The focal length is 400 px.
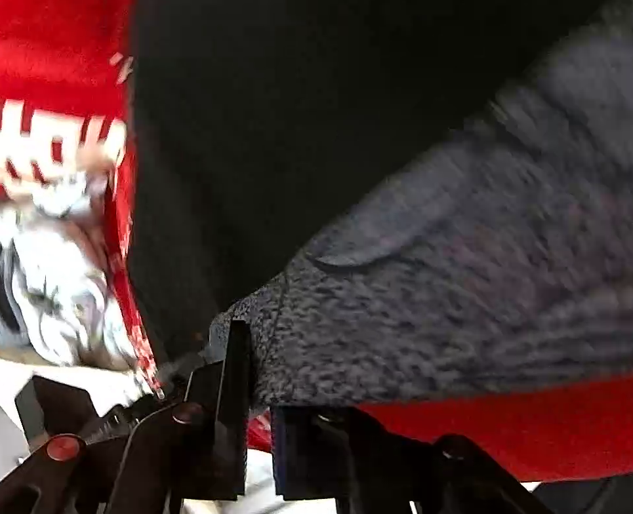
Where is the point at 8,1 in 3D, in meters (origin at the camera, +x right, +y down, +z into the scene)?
(-0.327, -0.281, 0.273)

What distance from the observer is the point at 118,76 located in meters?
0.47

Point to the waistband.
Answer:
(625, 326)

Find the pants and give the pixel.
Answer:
[396, 46]

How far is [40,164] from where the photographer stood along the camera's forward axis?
1.855ft

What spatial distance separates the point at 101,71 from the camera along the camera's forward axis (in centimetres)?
44.5

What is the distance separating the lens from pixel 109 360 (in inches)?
27.14

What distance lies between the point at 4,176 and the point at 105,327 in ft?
1.13

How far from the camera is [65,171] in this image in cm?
60.3

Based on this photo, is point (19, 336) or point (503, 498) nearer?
point (503, 498)

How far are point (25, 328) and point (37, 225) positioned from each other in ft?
0.63

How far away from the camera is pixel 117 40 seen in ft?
1.31

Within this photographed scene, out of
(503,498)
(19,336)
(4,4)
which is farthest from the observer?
(19,336)

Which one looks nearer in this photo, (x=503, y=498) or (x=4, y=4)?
(x=503, y=498)

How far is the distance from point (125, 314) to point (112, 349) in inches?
3.72

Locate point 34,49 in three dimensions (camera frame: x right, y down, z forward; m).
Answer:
(-0.345, -0.260, 0.359)

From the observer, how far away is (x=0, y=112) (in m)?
0.45

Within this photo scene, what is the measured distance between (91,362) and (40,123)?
1.465ft

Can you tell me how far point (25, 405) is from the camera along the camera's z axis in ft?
0.73
